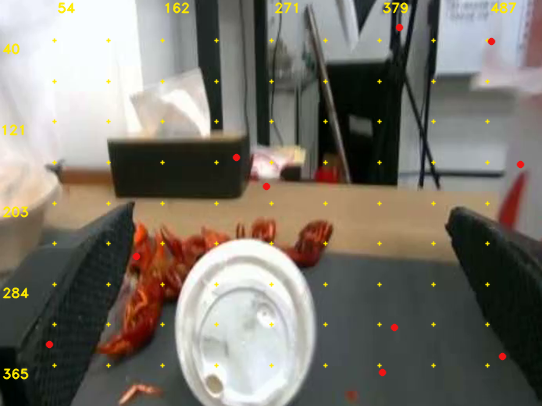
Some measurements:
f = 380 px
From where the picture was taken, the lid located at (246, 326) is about 0.234 m away.
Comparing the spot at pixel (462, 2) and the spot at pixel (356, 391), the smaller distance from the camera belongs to the spot at pixel (356, 391).
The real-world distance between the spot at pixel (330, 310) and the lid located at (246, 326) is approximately 0.145 m.
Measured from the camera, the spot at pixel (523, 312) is 0.092 m away.
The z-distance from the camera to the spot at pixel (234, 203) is 0.622 m.
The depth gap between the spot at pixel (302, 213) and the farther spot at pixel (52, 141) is 0.225 m.
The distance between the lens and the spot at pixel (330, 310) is 0.359 m.
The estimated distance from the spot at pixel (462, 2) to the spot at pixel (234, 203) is 2.125 m.
